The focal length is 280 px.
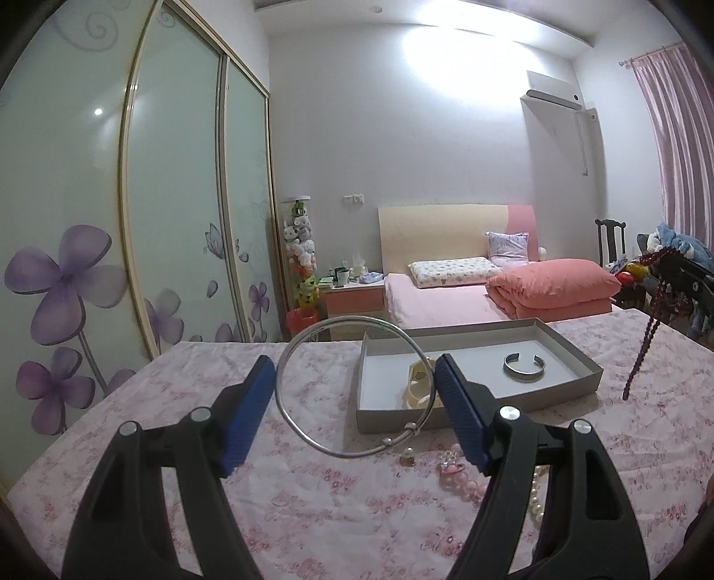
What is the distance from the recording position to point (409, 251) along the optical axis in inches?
86.92

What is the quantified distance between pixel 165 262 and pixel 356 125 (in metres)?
1.890

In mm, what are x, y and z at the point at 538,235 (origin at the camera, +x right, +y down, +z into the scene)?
(1739, -535, 2170)

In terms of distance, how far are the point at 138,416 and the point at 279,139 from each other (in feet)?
7.882

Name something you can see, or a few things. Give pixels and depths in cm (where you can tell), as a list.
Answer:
- gold bracelet (417, 386)
- small ring (407, 456)
- thin silver bangle (304, 424)
- pink floral cloth (313, 491): 19.5 cm
- grey tray (567, 393): 24.2 cm
- pearl strand (538, 495)

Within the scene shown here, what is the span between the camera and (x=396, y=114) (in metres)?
2.007

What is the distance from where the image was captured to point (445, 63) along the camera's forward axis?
1829mm

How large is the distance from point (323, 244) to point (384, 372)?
6.592 feet

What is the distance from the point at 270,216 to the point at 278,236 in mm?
199

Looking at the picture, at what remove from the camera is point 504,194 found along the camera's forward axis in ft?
6.939

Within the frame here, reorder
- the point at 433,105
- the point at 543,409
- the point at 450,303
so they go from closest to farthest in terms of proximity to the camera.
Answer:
the point at 543,409 < the point at 450,303 < the point at 433,105

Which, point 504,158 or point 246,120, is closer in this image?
point 246,120

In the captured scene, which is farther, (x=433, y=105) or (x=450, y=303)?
(x=433, y=105)

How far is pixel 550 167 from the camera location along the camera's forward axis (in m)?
2.009

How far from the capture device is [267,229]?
2084mm

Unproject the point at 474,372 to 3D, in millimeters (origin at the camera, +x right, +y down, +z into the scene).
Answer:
(168, 117, 356)

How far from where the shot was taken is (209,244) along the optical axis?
1.283 m

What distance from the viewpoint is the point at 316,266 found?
223.3 cm
